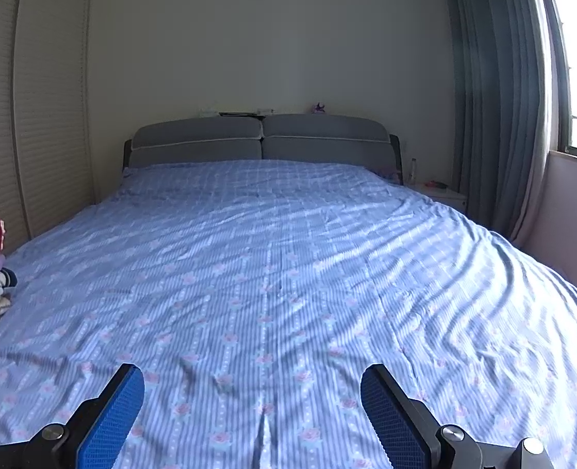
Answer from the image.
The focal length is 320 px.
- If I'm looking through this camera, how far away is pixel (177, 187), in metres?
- Estimated at 1.583 m.
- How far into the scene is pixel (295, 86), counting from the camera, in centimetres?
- I'd say 220.9 cm.
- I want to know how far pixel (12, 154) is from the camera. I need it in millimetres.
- Roughly 1236 mm from the viewpoint.
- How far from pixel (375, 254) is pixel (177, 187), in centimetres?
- Approximately 112.4 cm.
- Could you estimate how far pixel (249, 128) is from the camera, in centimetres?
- I'd say 206.7 cm.
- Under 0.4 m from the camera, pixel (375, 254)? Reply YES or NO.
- NO.
